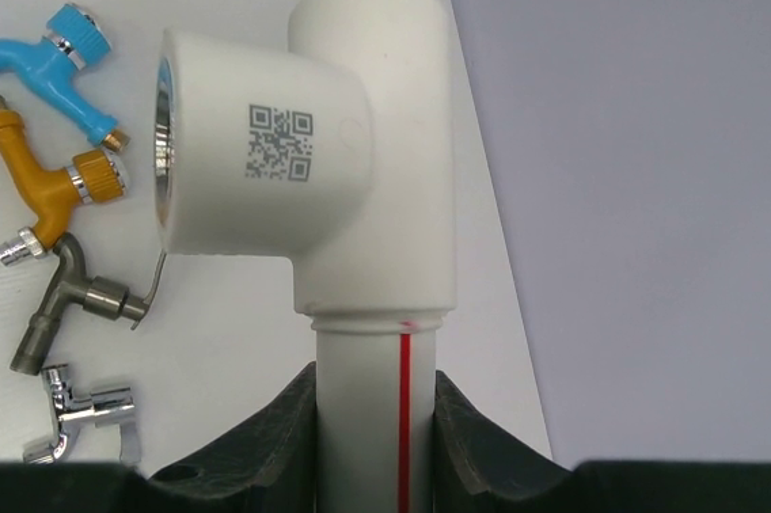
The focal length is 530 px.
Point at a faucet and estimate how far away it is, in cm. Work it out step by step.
Position in the image: (73, 42)
Edges: (45, 99), (96, 24)
Size in pixels = sqrt((96 - 45)^2 + (99 - 24)^2) = 91 px
True size ≈ 6.6 cm
Distance = focal length * true size / size in pixels = 530 * 6.6 / 91 = 38.4 cm
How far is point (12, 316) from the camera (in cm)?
38.8
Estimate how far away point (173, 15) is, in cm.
44.6
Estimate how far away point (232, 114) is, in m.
0.080
